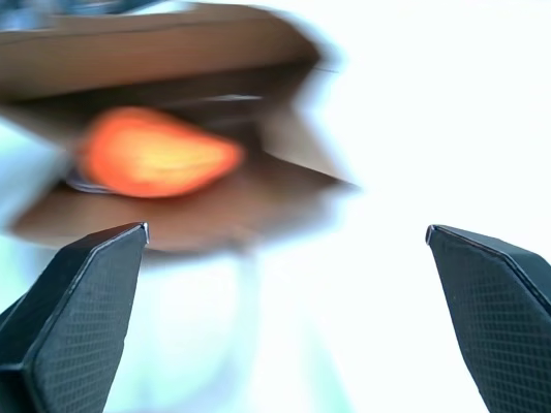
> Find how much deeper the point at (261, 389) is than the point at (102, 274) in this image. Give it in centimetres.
9.8 cm
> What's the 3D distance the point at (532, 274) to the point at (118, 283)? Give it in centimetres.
7.6 cm
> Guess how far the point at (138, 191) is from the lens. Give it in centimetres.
23.6 cm
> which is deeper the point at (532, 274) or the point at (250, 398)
The point at (250, 398)
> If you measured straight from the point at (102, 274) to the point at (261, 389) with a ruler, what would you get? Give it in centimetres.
12.0 cm
